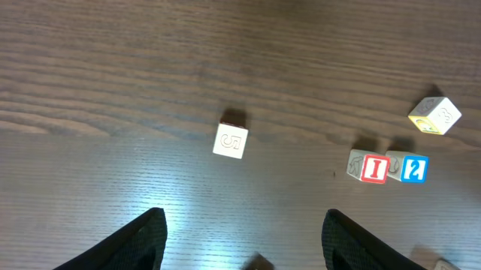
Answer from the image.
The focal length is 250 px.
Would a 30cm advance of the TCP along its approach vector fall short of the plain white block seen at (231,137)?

no

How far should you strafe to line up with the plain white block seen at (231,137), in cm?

Looks like 1.1cm to the left.

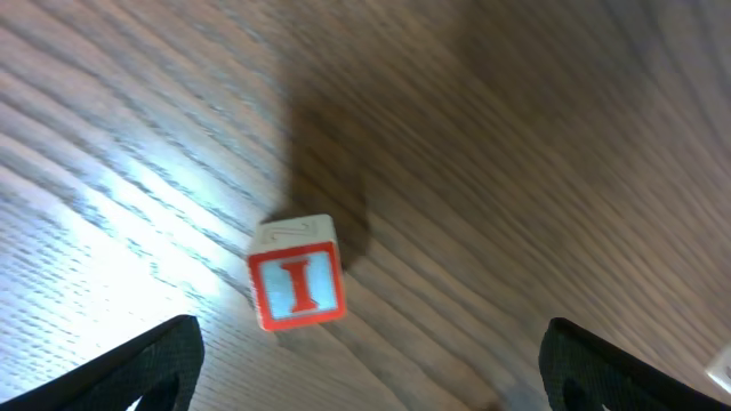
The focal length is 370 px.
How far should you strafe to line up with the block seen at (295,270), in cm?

Looks like 2.4cm to the left.

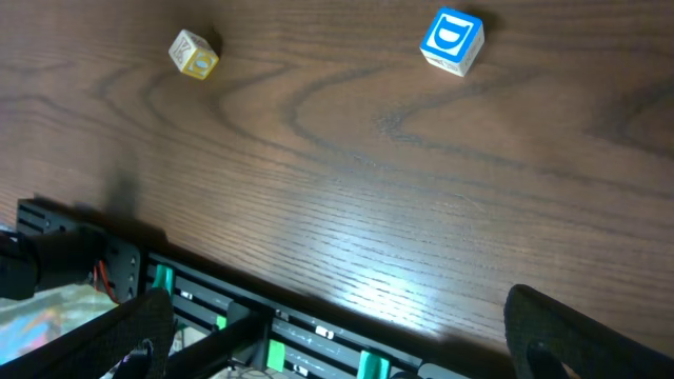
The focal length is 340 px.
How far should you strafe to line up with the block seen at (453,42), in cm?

Looks like 7.5cm to the right.

